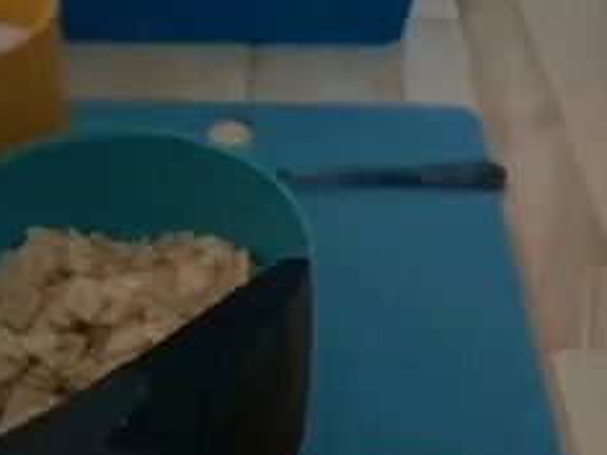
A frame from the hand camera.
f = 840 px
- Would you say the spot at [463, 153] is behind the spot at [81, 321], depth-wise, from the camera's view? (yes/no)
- yes
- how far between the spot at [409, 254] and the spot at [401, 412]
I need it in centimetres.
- approximately 8.7 cm
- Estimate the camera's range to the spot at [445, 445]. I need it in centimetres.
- approximately 33.8 cm
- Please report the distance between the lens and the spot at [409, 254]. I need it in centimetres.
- approximately 40.8 cm
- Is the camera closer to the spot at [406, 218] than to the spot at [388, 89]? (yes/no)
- yes
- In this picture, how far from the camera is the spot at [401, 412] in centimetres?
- approximately 34.8 cm
